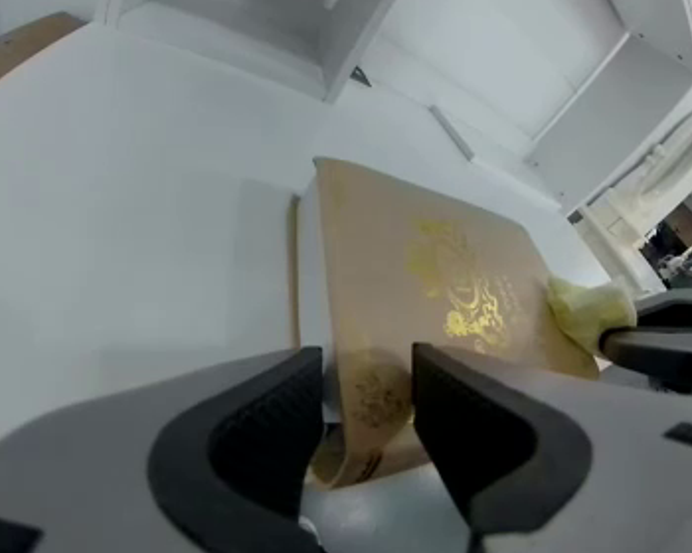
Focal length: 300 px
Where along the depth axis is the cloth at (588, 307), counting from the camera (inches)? 7.1 in
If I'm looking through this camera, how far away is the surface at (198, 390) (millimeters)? 75 mm
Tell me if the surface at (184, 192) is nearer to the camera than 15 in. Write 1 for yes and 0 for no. 1
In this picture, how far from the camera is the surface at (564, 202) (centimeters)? 67.7 cm
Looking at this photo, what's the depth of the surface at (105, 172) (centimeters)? 14.0 cm
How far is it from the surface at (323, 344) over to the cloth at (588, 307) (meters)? 0.190 m
